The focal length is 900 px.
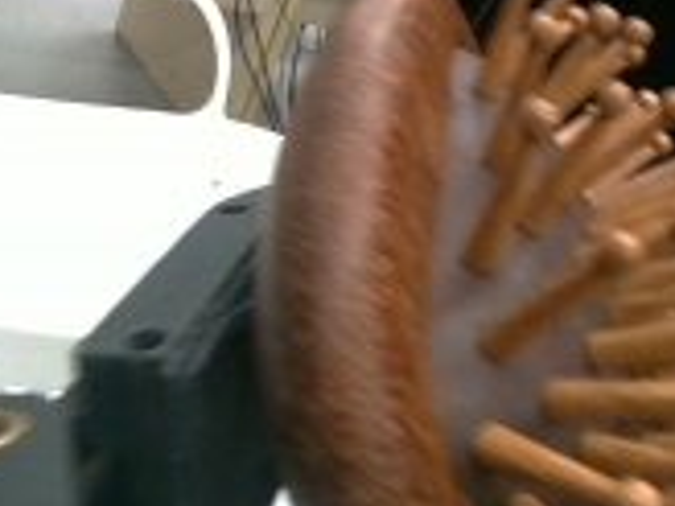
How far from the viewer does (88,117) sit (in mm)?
304

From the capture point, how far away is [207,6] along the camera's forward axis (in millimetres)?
296

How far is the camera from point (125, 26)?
2.135m

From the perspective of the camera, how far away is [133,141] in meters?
0.312

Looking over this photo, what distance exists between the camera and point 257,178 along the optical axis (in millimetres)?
332

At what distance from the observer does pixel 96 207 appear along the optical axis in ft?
1.042

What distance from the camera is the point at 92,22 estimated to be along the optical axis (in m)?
2.163

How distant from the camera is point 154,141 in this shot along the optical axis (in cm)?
31.4
